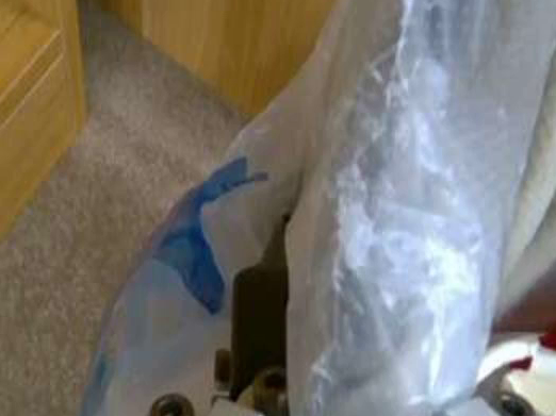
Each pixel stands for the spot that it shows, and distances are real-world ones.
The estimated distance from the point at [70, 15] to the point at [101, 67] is 9.9 cm.
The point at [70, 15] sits 35.7 cm from the camera.
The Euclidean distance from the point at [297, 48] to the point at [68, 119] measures 18.4 cm.
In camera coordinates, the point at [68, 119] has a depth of 40.0 cm.
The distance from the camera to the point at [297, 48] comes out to 41.9 cm.
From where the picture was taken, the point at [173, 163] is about 43.3 cm away.
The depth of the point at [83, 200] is 40.0 cm.
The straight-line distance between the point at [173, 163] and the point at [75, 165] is 7.8 cm.
